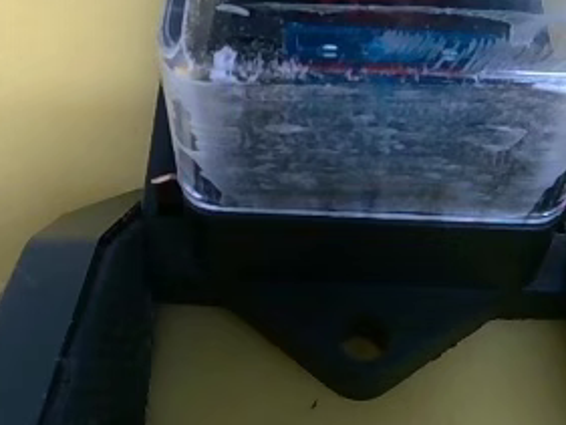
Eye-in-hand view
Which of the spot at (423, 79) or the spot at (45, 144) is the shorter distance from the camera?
The spot at (423, 79).

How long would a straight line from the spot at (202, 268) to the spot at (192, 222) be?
Approximately 0.6 centimeters.

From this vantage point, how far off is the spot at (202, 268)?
Approximately 8.8 centimeters.

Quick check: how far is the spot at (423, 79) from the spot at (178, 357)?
Approximately 4.4 centimeters.

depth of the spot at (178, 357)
Approximately 9.2 centimeters.

